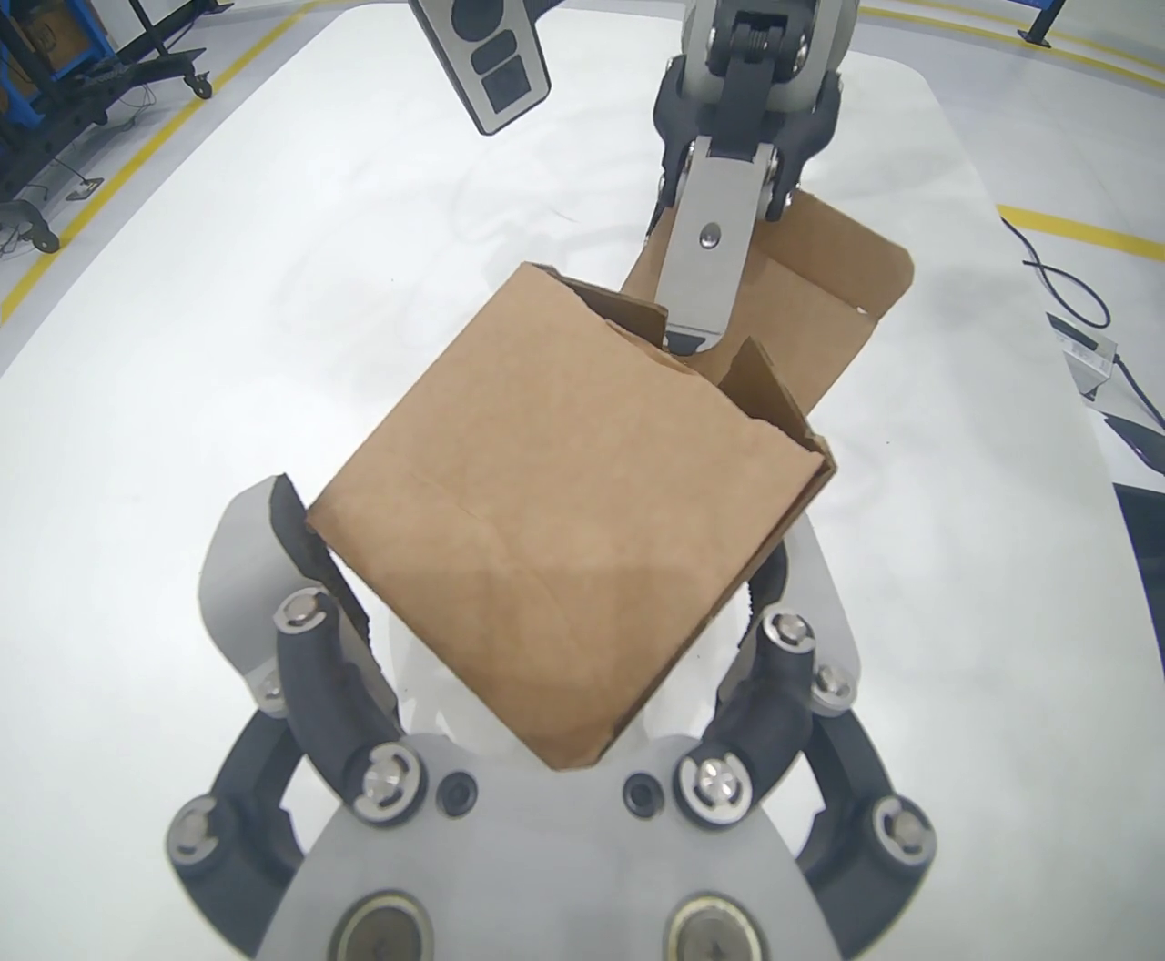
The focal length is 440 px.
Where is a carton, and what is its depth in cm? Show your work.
Location: (546, 440)
Edge pixels: (484, 307), (773, 547)
Apparent span = √((773 − 484)² + (547 − 307)²) = 376 px
Real span ≈ 8.6 cm
Distance from the camera = focal length × real span ÷ apparent span = 440 × 8.6 ÷ 376 = 10.1 cm
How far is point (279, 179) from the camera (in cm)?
28.6
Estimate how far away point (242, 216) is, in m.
0.27
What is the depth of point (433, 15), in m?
0.12
